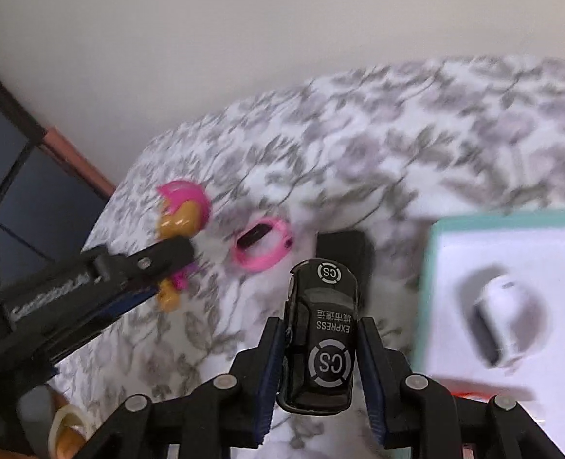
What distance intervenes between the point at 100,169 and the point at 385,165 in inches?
61.11

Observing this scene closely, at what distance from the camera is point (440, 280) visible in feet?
0.601

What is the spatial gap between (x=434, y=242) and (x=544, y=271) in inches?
3.33

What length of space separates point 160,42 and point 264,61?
0.264 metres

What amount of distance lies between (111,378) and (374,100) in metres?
0.509

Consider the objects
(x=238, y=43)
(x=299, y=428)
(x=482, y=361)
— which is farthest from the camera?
(x=238, y=43)

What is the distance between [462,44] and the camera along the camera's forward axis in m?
0.294

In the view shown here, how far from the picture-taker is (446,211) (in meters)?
0.208

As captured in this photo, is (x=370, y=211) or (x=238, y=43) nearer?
(x=370, y=211)

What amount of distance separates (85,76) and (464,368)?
3.625 ft

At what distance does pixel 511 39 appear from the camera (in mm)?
247

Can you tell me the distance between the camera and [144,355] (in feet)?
1.033

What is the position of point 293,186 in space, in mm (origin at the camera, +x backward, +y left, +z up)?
(-322, -12, 47)

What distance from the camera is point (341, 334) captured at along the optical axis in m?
0.110

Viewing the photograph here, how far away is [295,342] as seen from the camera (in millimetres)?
108

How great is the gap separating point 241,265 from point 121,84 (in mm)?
747

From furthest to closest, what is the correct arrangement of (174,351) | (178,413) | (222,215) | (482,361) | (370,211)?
(222,215)
(174,351)
(370,211)
(482,361)
(178,413)

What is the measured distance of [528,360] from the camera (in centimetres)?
12.1

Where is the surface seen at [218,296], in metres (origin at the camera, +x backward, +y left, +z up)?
(-0.297, 0.067, -0.068)

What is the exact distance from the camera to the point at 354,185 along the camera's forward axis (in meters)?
0.277

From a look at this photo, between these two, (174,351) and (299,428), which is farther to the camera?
(174,351)

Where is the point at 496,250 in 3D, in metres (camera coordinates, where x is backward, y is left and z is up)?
(-0.169, -0.147, -0.013)

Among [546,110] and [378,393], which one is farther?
[546,110]
